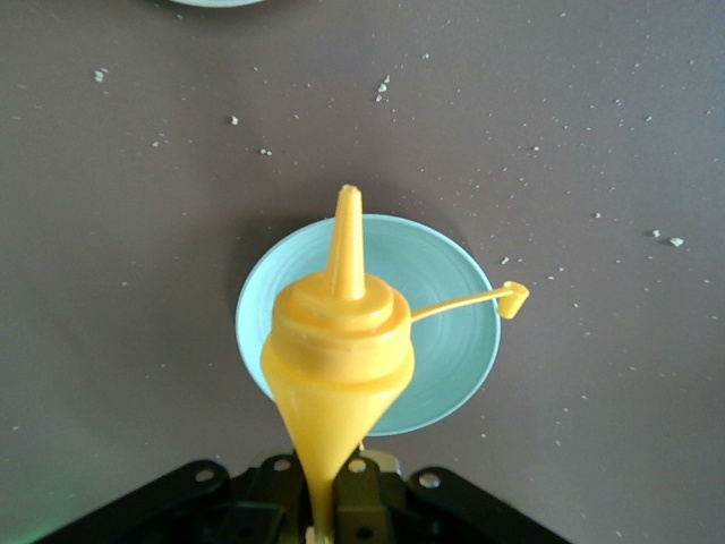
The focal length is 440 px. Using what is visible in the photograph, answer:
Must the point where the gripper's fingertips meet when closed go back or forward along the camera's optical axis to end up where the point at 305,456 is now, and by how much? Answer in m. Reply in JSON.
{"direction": "back", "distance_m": 0.043}

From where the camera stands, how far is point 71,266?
1.133ft

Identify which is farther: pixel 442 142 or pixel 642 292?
pixel 642 292

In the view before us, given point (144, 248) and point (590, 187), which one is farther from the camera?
point (144, 248)

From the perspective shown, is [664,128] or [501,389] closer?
[664,128]

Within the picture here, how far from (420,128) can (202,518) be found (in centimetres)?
25.3

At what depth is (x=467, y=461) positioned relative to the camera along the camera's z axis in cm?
42.5

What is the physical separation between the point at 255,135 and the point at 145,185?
9.1cm

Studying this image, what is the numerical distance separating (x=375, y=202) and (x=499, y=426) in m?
0.242

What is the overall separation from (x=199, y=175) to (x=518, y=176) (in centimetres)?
22.2

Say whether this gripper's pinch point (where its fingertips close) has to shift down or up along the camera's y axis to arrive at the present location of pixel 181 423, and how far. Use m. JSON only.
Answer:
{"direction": "down", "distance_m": 0.083}

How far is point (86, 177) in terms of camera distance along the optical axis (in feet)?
1.025

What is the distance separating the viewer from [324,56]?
0.272 metres

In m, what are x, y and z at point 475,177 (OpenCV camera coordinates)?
(0.076, -0.066, 0.301)

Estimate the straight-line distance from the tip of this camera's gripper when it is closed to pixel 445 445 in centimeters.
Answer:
28.7

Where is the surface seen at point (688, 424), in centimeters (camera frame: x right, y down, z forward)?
(29.2, 13.6, 39.3)

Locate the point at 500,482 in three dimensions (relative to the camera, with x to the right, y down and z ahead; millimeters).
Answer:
(135, 208, 436)

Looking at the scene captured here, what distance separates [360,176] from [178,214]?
0.138 m

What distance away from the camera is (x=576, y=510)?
1.478 feet

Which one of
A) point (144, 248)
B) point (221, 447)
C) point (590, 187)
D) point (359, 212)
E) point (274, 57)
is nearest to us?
point (359, 212)

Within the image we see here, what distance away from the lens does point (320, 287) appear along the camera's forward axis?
4.76 inches

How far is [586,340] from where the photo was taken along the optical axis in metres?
0.357

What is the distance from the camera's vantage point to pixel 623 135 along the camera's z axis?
28.6 cm

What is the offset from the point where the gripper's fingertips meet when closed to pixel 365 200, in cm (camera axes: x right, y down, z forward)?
(1.1, -11.2, 14.7)

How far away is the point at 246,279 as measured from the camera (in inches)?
13.52

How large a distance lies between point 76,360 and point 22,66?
239mm

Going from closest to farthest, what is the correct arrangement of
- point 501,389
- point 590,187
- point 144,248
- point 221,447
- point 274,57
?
point 274,57
point 590,187
point 144,248
point 501,389
point 221,447
